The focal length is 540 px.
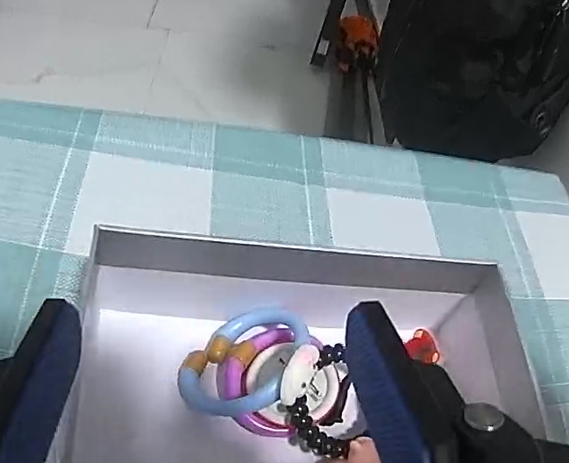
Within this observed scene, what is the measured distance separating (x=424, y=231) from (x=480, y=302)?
91 mm

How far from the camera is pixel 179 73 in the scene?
1.052m

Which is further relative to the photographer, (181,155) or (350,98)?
(350,98)

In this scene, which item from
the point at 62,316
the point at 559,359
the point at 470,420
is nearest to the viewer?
the point at 470,420

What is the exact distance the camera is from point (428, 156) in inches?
15.02

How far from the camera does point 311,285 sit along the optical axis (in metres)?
0.239

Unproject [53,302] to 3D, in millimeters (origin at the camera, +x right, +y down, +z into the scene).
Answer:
(-48, 16, 105)

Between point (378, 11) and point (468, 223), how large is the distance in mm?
1055

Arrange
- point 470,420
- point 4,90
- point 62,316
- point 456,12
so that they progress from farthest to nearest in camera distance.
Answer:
point 4,90, point 456,12, point 62,316, point 470,420

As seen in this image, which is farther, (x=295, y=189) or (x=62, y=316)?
(x=295, y=189)

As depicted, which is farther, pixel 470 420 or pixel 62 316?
pixel 62 316

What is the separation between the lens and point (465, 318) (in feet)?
0.851

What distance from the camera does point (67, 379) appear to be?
99mm

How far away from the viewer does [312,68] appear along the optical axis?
1179 millimetres

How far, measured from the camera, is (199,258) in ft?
0.713

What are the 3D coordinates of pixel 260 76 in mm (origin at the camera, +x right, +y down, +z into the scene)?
(-47, -327, 1113)

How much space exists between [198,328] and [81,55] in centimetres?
94.1

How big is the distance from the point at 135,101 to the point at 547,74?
74.9 centimetres

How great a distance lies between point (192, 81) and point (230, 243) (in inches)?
35.69

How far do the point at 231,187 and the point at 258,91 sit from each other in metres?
0.805

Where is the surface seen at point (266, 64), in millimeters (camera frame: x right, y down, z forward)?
(-34, -366, 1150)

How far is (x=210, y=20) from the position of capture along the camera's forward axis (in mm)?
1212

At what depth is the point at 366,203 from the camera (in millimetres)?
336
